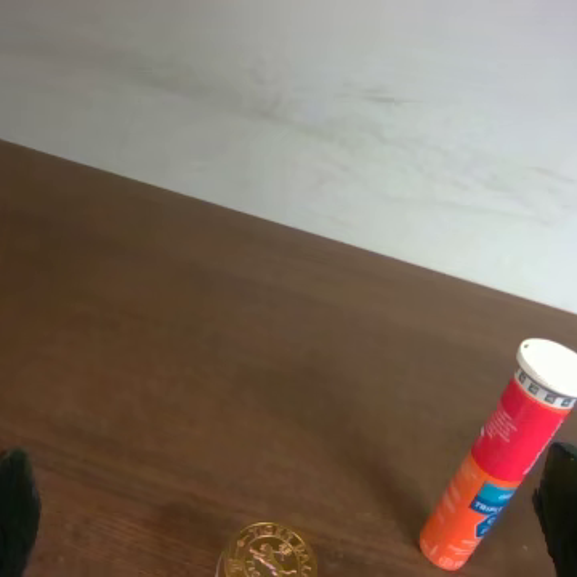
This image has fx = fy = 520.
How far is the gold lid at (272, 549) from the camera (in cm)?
26.9
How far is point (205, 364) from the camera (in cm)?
38.2
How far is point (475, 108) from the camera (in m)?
0.536
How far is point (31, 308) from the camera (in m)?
0.391
